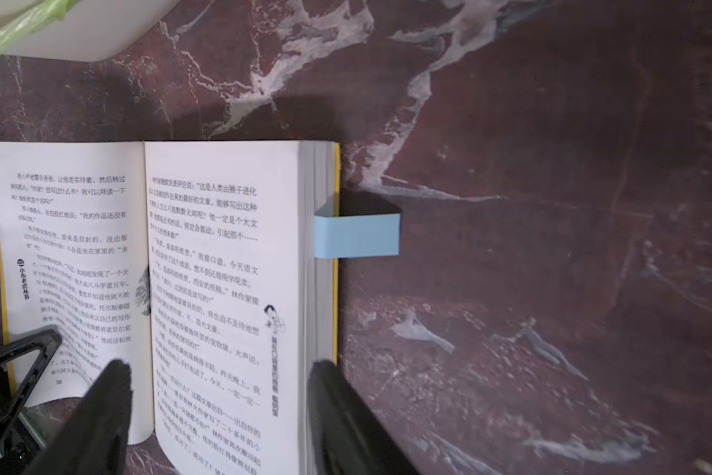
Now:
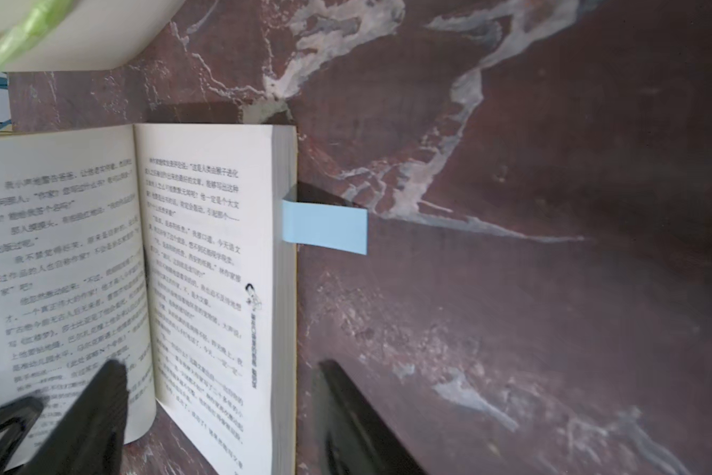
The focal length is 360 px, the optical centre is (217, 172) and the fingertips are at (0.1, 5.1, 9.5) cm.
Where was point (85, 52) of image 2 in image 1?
[75, 43]
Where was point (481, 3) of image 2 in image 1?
[430, 22]
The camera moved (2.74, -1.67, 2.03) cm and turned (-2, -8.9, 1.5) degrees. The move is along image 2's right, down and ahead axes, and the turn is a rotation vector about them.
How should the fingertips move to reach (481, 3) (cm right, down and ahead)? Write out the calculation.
In image 1: (430, 22)
Lens distortion: small
With the camera's turn undone = (430, 22) rotated by (2, 8.9, -1.5) degrees = (514, -19)
Disparity in x = 514 - 481 = 33 px
Pixels from centre = 514 - 217 = 297 px
Depth = (focal length * move right - pixels from centre * move ahead) / disparity = (360 * 2.74 - 297 * 2.03) / 33 = (986.4 - 602.91) / 33 = 383.49 / 33 = 11.6 cm
Right of the camera: about 8.5 cm
Down from the camera: about -5.1 cm
From the fingertips = (right, down, depth) - fingertips = (8.5, -5.1, 11.6) - (0.1, 5.1, 9.5) = (8.4, -10.2, 2.1) cm
Between the fingers? no
